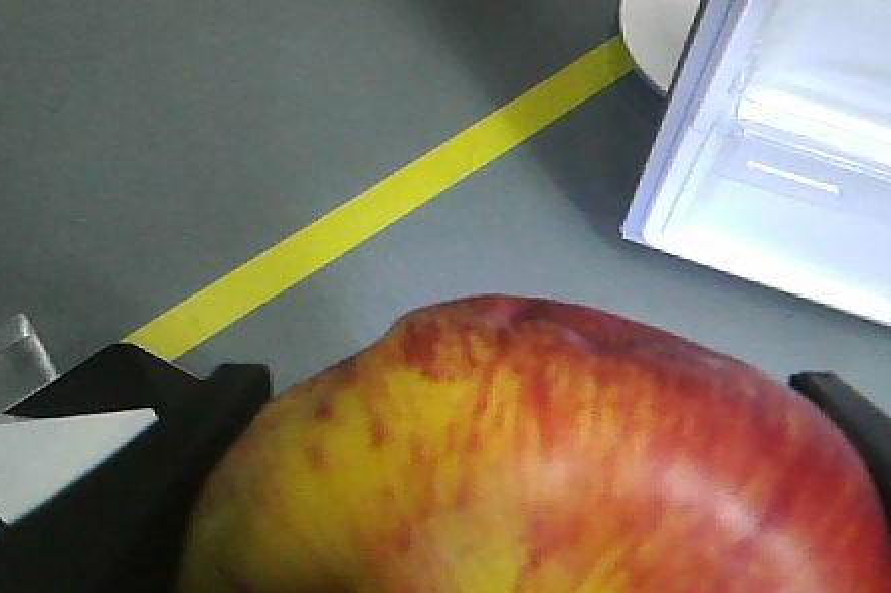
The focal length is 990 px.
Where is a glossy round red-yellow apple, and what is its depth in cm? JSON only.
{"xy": [529, 505], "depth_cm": 8.3}
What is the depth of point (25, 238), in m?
1.156
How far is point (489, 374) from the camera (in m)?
0.090
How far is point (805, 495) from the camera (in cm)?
8.8
